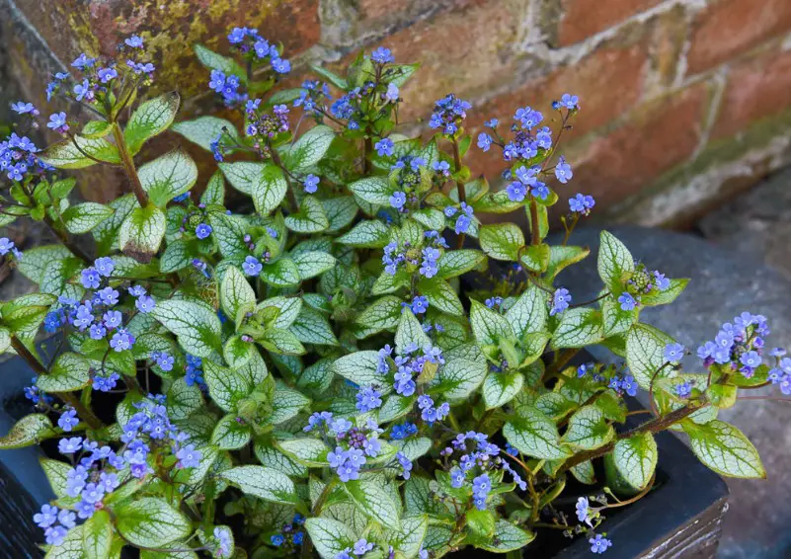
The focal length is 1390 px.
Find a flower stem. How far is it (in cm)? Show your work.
Position in the image: (129, 166)
Edges: (114, 121), (144, 206)
Apparent size = √((144 − 114)² + (206 − 121)²) = 90 px
True size ≈ 6.2 cm
Distance from the camera = focal length × true size ÷ apparent size = 1390 × 6.2 ÷ 90 = 95.8 cm
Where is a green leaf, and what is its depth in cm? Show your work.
Position in the image: (724, 449)
Edges: (682, 423), (765, 475)
Apparent size = √((765 − 682)² + (475 − 423)²) = 98 px
True size ≈ 6.3 cm
Distance from the camera = focal length × true size ÷ apparent size = 1390 × 6.3 ÷ 98 = 89.4 cm
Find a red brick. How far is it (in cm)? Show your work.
Position in the image: (641, 147)
Edges: (570, 195), (708, 96)
Apparent size = √((708 − 570)² + (195 − 96)²) = 170 px
True size ≈ 18.2 cm
Distance from the camera = focal length × true size ÷ apparent size = 1390 × 18.2 ÷ 170 = 148.8 cm
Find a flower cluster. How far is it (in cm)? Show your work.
Position in the image: (642, 285)
Edges: (619, 303), (660, 272)
Apparent size = √((660 − 619)² + (303 − 272)²) = 51 px
True size ≈ 3.5 cm
Distance from the camera = focal length × true size ÷ apparent size = 1390 × 3.5 ÷ 51 = 95.4 cm
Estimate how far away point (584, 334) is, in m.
0.958
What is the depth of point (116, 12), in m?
1.026
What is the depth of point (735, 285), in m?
1.345
